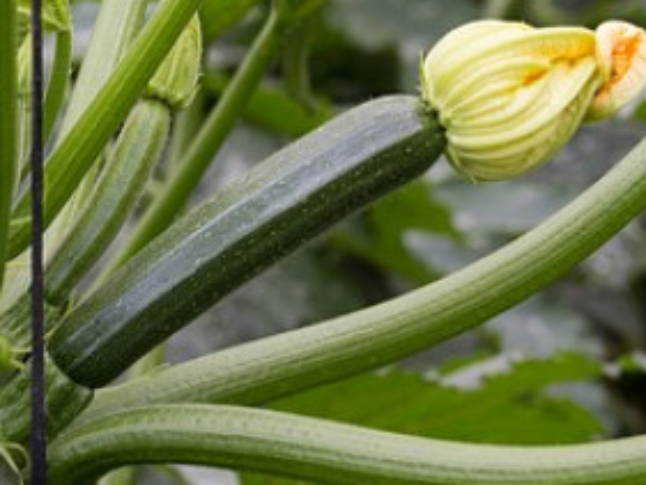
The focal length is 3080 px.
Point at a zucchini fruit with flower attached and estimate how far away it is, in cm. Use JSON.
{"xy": [355, 168], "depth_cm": 109.2}
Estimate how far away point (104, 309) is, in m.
1.103
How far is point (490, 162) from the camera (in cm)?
107.5
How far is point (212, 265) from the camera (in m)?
1.093
